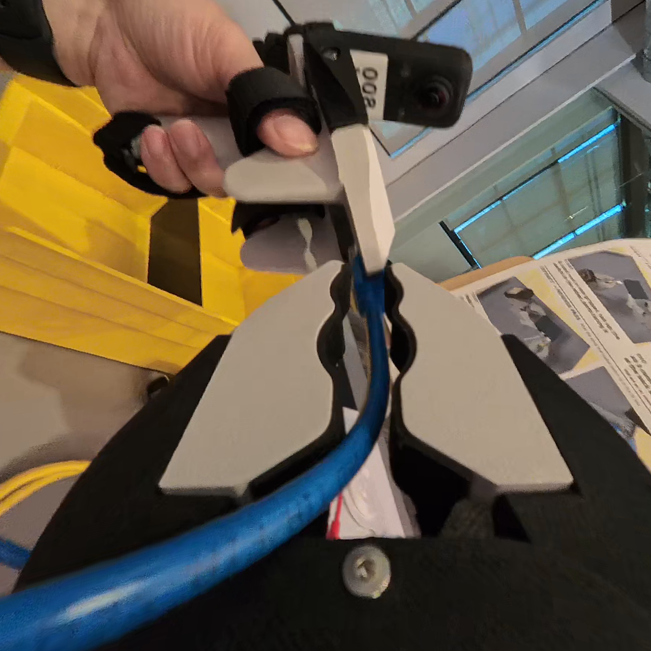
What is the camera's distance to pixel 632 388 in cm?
36.3

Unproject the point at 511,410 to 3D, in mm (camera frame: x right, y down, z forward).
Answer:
(36, 16, 74)

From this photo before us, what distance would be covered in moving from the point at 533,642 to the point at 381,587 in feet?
0.057

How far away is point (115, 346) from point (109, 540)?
294 mm

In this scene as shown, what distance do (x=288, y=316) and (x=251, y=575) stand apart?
0.060 metres

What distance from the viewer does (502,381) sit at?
0.080 m

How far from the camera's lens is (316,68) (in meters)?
0.158

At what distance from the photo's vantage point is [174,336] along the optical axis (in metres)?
0.327

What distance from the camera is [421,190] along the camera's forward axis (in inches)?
132.99

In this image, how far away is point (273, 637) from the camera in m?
0.049

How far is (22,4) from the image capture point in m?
0.170

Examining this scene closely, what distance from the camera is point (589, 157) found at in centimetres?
394.1

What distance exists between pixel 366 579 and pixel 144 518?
0.034 m

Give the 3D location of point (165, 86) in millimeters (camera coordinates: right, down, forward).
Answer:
(-72, -112, 186)

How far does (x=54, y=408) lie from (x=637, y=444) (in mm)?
464

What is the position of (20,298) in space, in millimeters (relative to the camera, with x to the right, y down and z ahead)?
(-181, -19, 268)

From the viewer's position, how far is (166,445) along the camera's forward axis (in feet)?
0.250
